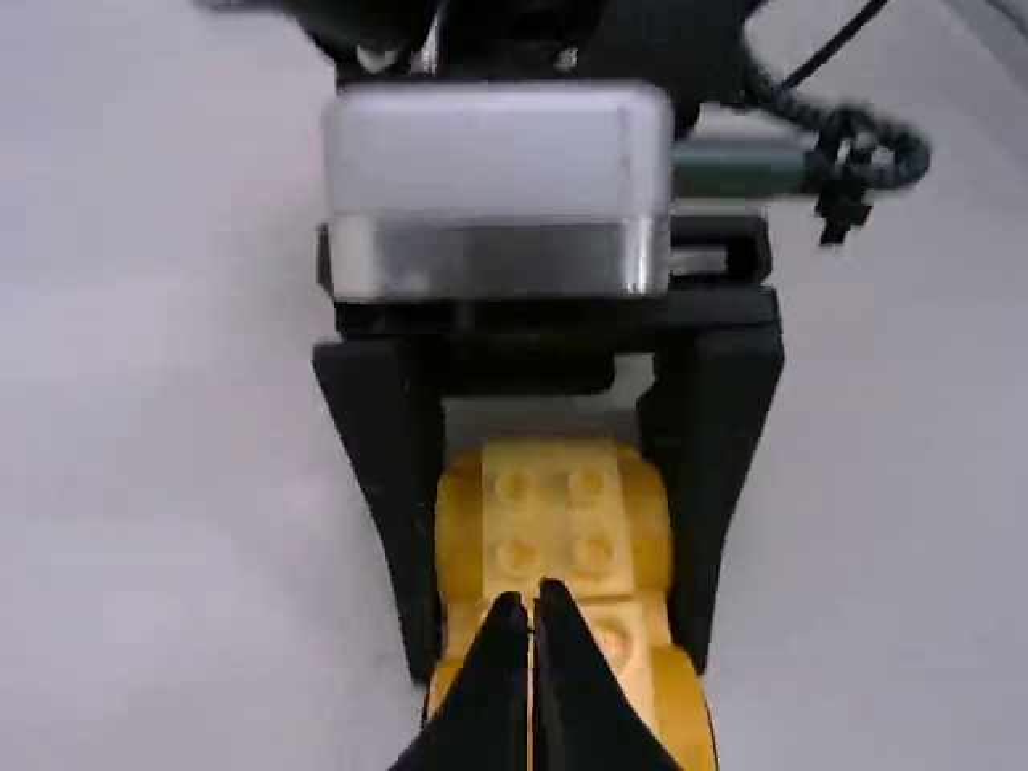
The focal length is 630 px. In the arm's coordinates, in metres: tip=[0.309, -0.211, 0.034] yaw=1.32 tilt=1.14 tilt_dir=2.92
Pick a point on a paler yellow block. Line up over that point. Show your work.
Paler yellow block: pixel (569, 509)
Spot straight below the gripper: (554, 724)
Error right in the image ≈ 0.006 m
Error up in the image ≈ 0.036 m
Image right, in the arm's axes = (cos(yaw), sin(yaw)) = (cos(1.32), sin(1.32)) = (0.248, 0.969)
Image up, in the arm's axes = (-sin(yaw), cos(yaw)) = (-0.969, 0.248)
Move = error right · image right + error up · image up = 0.006 · (0.248, 0.969) + 0.036 · (-0.969, 0.248) = (-0.033, 0.015) m
New position = tip + move = (0.309, -0.211) + (-0.033, 0.015) = (0.276, -0.196) m
Length of the move = √((-0.033)² + 0.015²) = 0.036 m
Lined up to begin with (within 0.02 m)? 0.036 ≥ 0.02, so no
